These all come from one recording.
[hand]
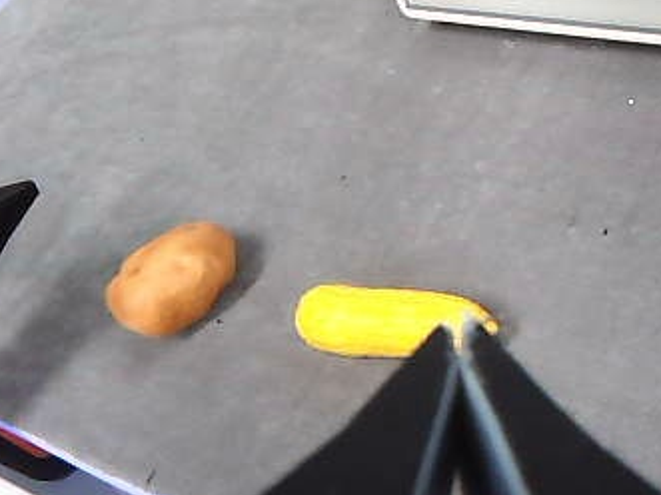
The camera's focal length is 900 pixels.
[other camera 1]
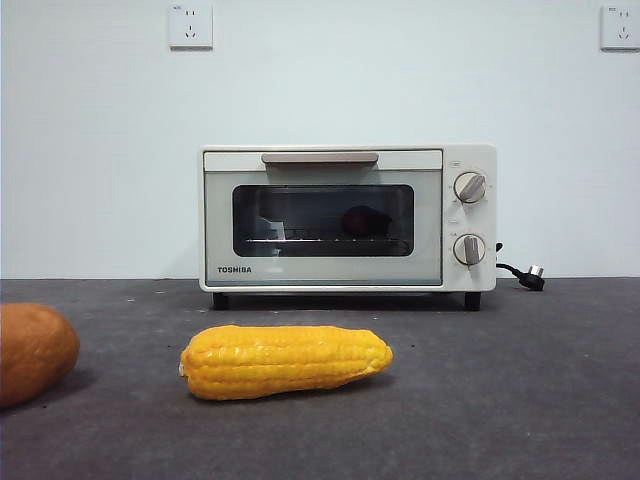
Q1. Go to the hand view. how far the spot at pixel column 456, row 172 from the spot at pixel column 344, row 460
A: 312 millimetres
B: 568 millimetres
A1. B

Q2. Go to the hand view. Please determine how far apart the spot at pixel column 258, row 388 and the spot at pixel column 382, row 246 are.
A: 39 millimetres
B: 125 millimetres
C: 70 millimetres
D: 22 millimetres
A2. B

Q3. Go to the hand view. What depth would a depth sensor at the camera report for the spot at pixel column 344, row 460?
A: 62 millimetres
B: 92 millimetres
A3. B

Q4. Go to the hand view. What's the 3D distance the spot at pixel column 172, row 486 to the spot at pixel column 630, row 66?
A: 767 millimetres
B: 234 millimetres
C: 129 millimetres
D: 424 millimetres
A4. D

